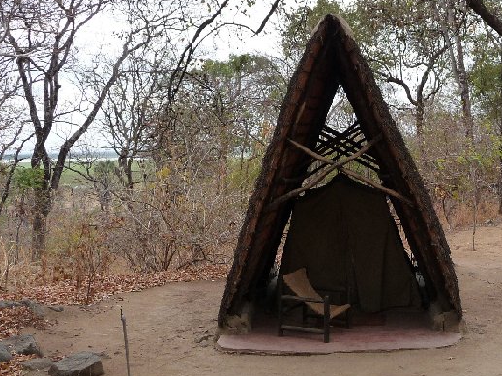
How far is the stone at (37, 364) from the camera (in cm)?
562.9
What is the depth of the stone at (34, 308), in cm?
735.5
